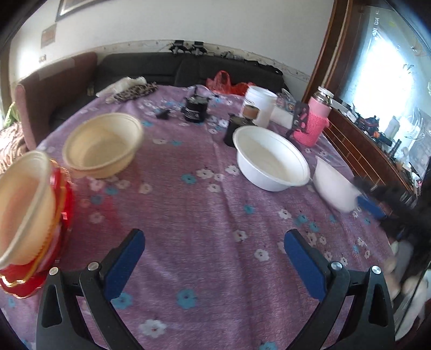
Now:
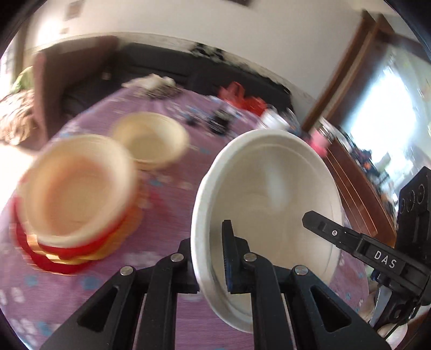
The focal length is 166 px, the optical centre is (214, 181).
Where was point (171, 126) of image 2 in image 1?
[128, 122]
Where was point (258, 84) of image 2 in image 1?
[246, 69]
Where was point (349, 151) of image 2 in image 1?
[354, 121]
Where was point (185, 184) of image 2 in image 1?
[145, 186]
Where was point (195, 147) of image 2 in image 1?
[161, 140]
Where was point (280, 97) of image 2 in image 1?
[271, 79]
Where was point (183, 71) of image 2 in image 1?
[166, 71]
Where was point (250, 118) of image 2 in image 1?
[236, 100]
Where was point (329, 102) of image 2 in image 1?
[323, 76]
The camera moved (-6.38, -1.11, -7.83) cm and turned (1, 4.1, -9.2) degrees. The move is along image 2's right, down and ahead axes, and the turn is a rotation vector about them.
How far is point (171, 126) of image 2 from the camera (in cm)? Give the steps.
Match in image 1: (128, 122)
Lens distortion: too large to triangulate
Depth by eye ≈ 32.5 cm
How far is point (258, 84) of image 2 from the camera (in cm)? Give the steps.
Match in image 1: (246, 69)
Lens distortion: too large to triangulate
Depth by eye ≈ 131.4 cm
